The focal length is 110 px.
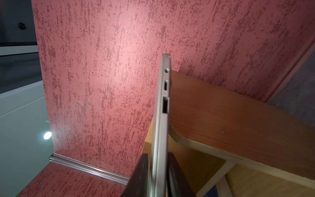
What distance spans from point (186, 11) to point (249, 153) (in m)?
0.39

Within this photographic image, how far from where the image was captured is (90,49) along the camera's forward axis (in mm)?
431

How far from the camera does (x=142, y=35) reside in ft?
1.30

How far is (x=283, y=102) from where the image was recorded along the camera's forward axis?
36.8 centimetres

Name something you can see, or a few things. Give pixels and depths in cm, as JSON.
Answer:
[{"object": "thin laptop", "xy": [161, 119], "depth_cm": 8.4}]

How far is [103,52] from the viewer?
431mm

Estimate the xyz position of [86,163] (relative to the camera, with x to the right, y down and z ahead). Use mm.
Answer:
(-467, 417, 740)

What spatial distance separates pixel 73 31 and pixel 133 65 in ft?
0.81

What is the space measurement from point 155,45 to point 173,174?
15.78 inches

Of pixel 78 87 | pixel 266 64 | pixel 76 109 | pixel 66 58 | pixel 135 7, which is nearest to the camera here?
pixel 135 7

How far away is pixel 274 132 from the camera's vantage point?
19.4 cm

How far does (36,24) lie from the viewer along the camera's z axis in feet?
1.37

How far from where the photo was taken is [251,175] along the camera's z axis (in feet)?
0.80

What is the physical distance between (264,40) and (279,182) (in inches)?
15.17

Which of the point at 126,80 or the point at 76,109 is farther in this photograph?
the point at 76,109

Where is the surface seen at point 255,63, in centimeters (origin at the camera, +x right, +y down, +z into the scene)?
(35.8, -11.1, 39.4)

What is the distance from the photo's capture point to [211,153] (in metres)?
0.12

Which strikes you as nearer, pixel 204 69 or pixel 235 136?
pixel 235 136
